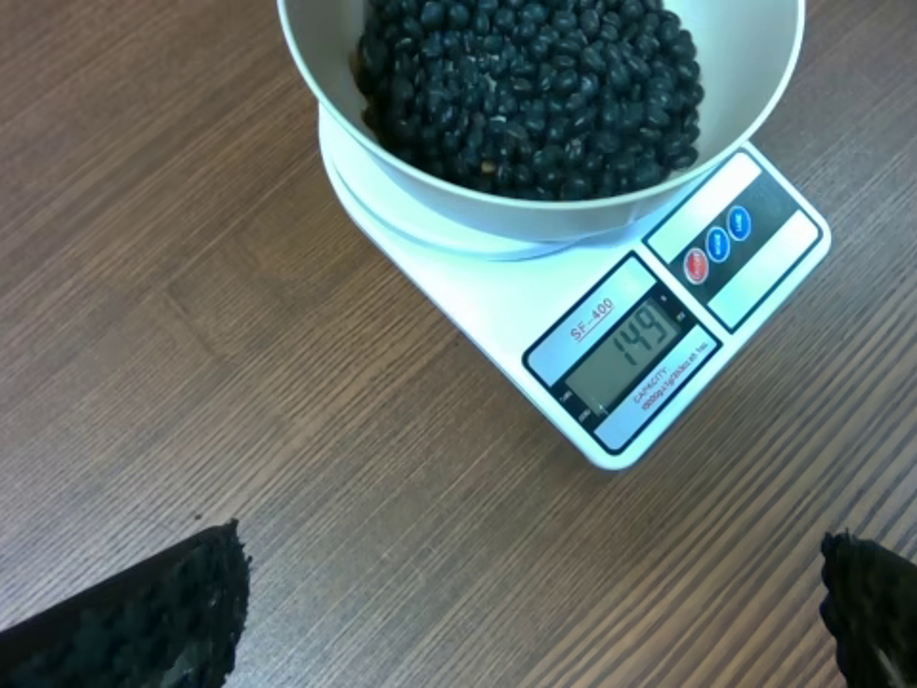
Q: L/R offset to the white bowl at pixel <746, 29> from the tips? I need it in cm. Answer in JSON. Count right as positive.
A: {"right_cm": 7.3}
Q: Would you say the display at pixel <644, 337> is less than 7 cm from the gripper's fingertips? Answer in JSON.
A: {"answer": false}
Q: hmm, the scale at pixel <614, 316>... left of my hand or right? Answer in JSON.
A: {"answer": "right"}
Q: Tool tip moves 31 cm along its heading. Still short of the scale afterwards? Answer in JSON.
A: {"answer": false}
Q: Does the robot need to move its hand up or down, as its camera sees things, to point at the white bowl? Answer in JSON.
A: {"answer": "up"}
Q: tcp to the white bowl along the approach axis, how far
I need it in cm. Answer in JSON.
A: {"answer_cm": 18.5}
